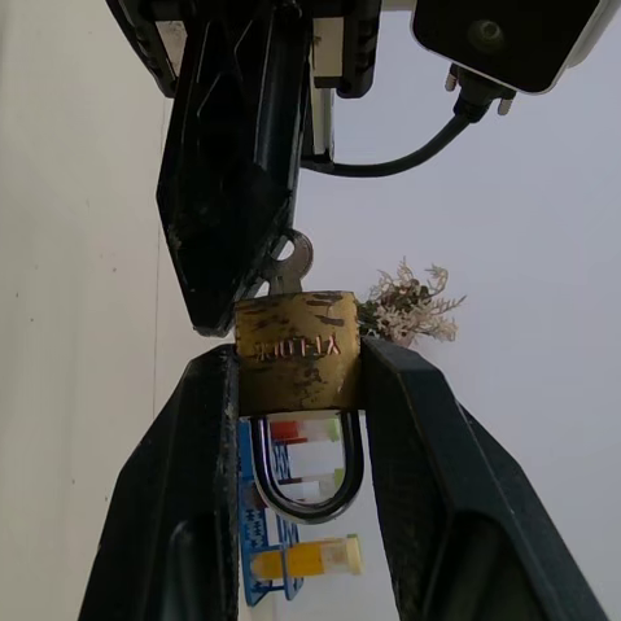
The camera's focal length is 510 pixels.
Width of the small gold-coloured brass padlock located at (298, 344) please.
0.022 metres

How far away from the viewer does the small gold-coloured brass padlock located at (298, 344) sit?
0.096 metres

